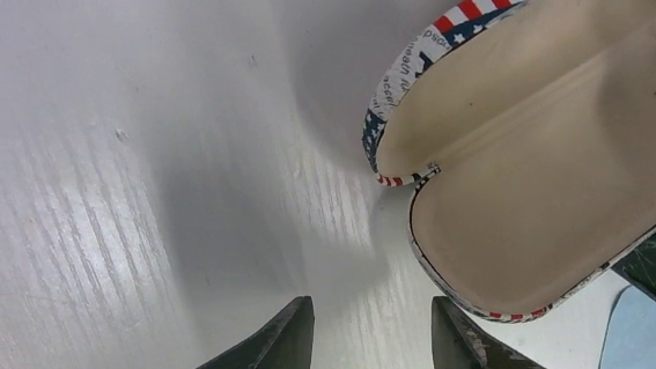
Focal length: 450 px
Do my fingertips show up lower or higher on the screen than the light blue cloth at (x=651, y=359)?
The fingertips are higher in the camera image.
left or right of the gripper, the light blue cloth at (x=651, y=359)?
Right for the light blue cloth at (x=651, y=359).
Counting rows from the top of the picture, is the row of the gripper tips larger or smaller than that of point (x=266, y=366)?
The row number is smaller for the gripper tips.
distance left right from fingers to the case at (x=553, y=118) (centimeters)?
6.9 centimeters right, more or less.
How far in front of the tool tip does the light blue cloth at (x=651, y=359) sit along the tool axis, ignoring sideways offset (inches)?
The light blue cloth at (x=651, y=359): 0.9 inches.
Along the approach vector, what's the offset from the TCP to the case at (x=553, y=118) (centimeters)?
Estimated 6.3 centimeters.
